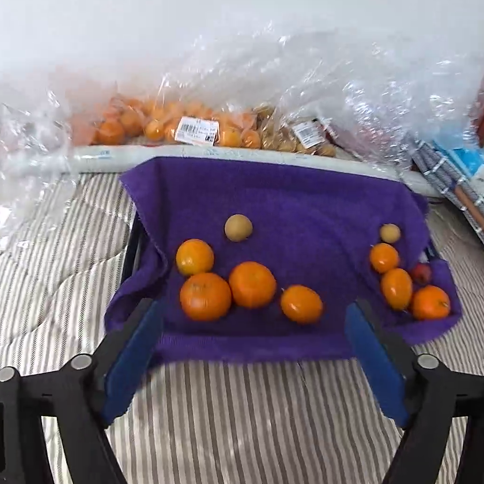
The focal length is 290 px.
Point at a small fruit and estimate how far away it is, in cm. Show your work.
Pixel: (194, 257)
Endpoints: (175, 261), (213, 252)
Apparent span = sqrt((213 - 175)^2 + (261 - 252)^2) = 39 px
Real span ≈ 3.3 cm
Depth = focal length * real span / apparent span = 290 * 3.3 / 39 = 24.5 cm
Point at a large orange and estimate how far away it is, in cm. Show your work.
Pixel: (252, 283)
Endpoints: (246, 261), (259, 306)
Apparent span = sqrt((259 - 246)^2 + (306 - 261)^2) = 47 px
Real span ≈ 3.9 cm
Depth = focal length * real span / apparent span = 290 * 3.9 / 47 = 24.1 cm
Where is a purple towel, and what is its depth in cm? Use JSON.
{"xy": [318, 221], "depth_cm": 32.4}
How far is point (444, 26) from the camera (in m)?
0.368
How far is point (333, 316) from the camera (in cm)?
25.3
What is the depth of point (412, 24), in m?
0.371
